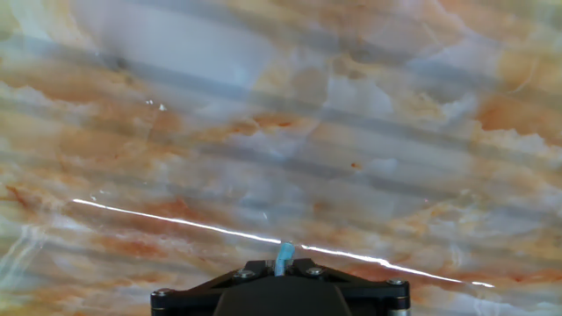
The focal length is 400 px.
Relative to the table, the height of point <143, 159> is 0.000 meters.
